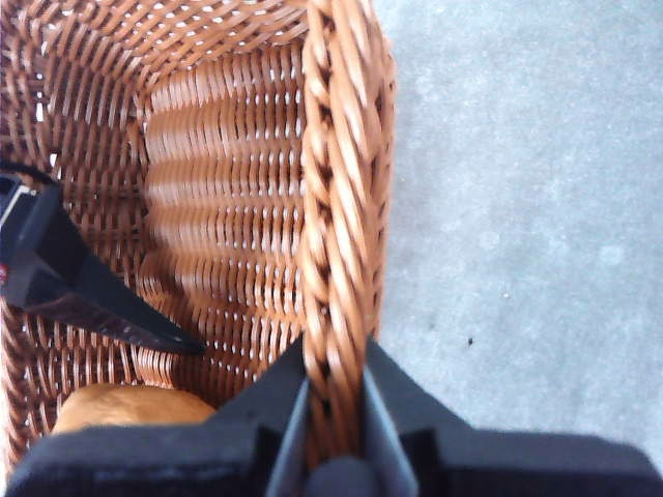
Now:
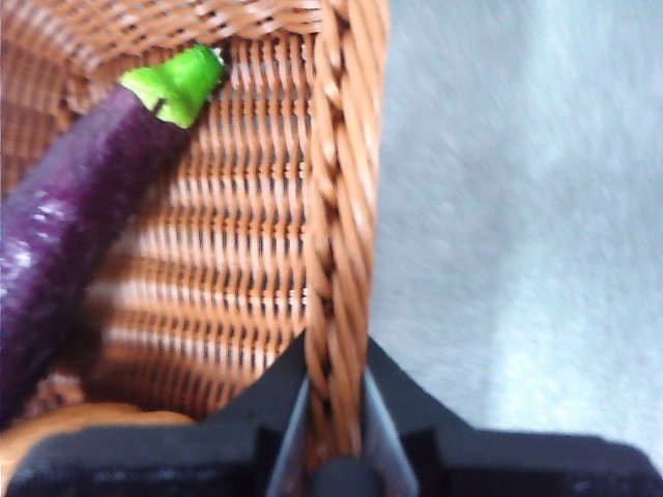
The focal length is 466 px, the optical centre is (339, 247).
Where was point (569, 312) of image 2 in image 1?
out of view
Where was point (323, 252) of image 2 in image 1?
moved
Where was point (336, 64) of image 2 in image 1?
moved
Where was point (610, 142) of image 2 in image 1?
out of view
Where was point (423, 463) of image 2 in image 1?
on the gripper
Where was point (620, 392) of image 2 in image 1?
out of view
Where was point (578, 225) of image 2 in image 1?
out of view
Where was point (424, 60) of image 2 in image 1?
out of view
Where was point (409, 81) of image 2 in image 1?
out of view
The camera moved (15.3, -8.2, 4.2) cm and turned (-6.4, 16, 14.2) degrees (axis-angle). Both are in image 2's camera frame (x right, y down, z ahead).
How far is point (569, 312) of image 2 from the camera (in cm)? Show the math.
In image 1: out of view, so can't triangulate
Depth by eye ≈ 16.8 cm
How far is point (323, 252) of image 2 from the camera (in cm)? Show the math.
In image 1: it moved, so can't triangulate
Depth by eye ≈ 9.8 cm
